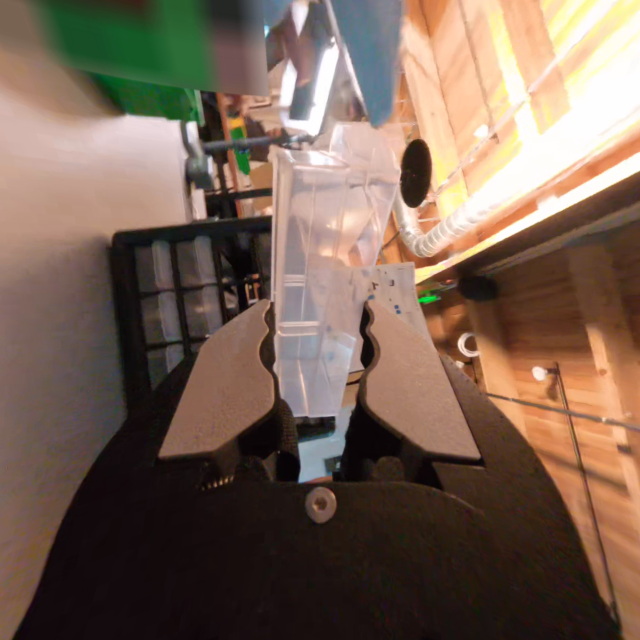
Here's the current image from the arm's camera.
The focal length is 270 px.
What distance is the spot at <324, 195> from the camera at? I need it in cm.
9.3 centimetres.
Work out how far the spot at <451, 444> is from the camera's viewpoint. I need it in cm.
6.4 centimetres.
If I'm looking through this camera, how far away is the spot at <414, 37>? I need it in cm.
357.4 centimetres.
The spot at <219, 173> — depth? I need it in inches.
77.2 inches.
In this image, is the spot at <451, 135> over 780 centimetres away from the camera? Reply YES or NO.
NO.
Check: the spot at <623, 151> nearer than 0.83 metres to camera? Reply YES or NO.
NO.
